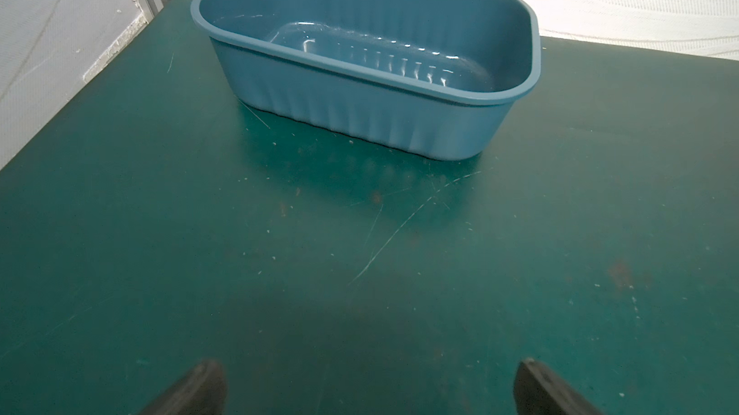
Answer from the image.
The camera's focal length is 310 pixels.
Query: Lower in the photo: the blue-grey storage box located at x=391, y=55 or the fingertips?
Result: The fingertips are lower in the photo.
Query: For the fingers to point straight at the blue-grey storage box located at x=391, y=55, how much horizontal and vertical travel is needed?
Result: I'd say 2.2 centimeters right and 7.7 centimeters up.
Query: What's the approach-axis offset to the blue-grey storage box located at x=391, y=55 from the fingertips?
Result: The blue-grey storage box located at x=391, y=55 is 28.1 centimeters ahead.
